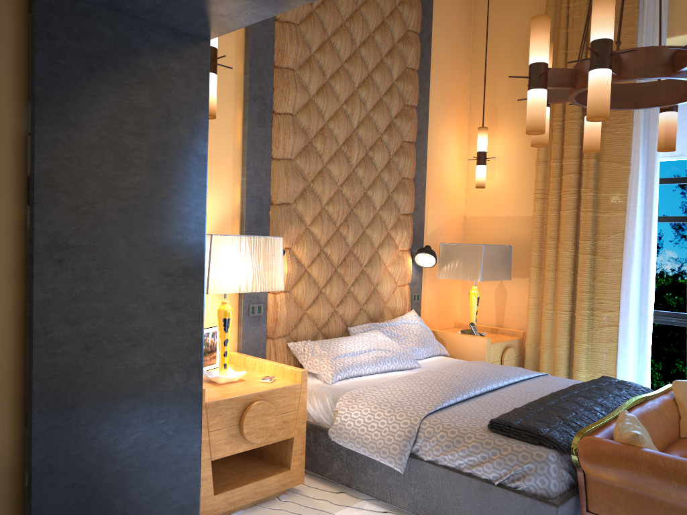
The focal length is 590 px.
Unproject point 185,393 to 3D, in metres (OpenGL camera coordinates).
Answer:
(-0.56, -0.44, -2.10)

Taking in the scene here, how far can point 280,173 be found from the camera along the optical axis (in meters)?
3.86

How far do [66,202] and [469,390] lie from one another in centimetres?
244

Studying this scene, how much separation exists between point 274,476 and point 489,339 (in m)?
2.25

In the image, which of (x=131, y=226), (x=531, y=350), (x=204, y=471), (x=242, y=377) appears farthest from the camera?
(x=531, y=350)

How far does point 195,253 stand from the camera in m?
2.10

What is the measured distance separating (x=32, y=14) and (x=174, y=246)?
0.79m

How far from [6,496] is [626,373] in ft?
13.6

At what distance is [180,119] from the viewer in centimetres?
203

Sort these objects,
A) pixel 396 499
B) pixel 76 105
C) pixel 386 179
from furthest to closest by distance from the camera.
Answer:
pixel 386 179
pixel 396 499
pixel 76 105

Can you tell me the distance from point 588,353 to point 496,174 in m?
1.76

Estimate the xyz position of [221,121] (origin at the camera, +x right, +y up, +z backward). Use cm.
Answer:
(-74, 90, -361)

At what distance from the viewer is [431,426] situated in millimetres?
2971

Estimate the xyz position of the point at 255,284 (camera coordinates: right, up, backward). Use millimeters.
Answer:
(-462, -77, -3139)

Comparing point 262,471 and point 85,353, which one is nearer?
point 85,353

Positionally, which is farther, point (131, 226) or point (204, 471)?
point (204, 471)

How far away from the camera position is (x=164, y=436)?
2.05m

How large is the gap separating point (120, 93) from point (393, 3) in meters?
3.27

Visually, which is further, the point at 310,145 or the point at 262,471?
the point at 310,145

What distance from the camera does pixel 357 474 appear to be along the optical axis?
3.25 m

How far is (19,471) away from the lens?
5.75 feet

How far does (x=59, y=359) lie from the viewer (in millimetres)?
1781

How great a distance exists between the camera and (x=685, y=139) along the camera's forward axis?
14.9 feet
